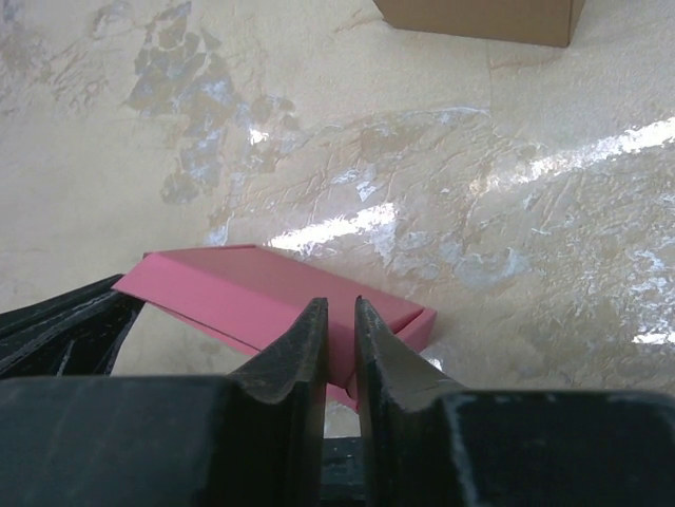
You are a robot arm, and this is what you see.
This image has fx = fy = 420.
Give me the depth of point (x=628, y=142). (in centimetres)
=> 18.3 cm
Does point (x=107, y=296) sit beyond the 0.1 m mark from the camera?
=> yes
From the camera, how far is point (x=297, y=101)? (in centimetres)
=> 25.7 cm
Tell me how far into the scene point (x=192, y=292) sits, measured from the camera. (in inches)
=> 7.1 in
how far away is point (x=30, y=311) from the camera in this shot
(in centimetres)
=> 17.0 cm
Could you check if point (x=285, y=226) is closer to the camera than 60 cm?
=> yes
